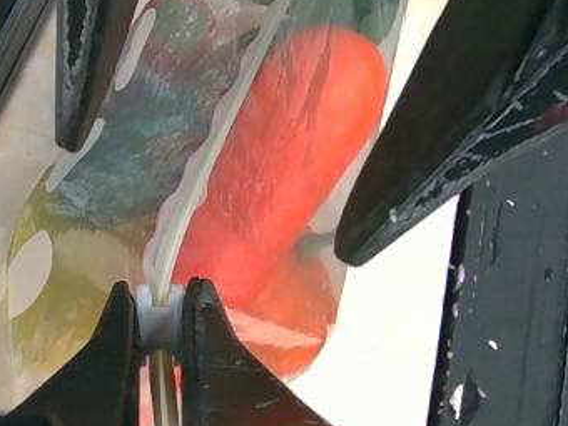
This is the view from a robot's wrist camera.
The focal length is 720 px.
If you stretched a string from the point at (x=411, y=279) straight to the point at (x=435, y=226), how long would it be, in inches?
1.3 inches
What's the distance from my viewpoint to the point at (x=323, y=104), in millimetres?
186 millimetres
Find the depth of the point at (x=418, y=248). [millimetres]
408 millimetres
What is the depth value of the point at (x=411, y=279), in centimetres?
40.5 centimetres
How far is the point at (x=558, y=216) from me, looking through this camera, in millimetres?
422 millimetres
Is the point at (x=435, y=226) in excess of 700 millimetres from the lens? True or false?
false
